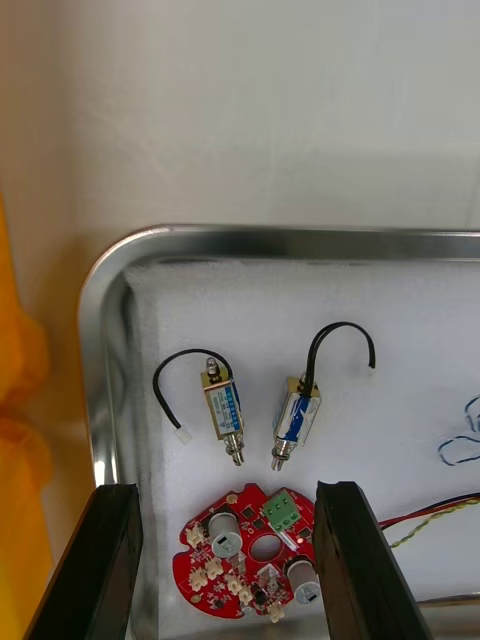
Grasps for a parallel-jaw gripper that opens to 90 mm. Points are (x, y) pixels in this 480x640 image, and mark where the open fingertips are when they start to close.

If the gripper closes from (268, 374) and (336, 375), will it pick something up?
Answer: Yes

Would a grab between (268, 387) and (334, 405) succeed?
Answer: Yes

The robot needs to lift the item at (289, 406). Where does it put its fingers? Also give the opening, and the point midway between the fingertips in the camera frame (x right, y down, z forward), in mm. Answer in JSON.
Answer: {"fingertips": [[264, 400], [331, 412]], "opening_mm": 36, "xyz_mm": [34, 49, 198]}

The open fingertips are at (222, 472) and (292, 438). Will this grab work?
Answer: No

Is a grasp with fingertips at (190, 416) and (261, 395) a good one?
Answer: Yes

